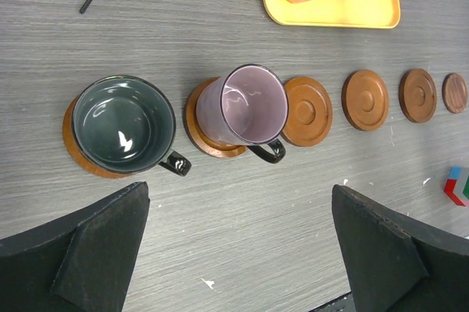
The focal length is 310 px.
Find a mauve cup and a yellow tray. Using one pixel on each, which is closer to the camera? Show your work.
Mauve cup: at (243, 105), depth: about 42.9 cm
Yellow tray: at (366, 9), depth: about 56.3 cm
Comparison: 42.9 < 56.3
Closer to the camera: mauve cup
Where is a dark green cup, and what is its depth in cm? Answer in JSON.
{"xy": [123, 121], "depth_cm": 35.6}
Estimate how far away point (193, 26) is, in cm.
41.3
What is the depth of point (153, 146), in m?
0.345
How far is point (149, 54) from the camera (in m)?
0.385
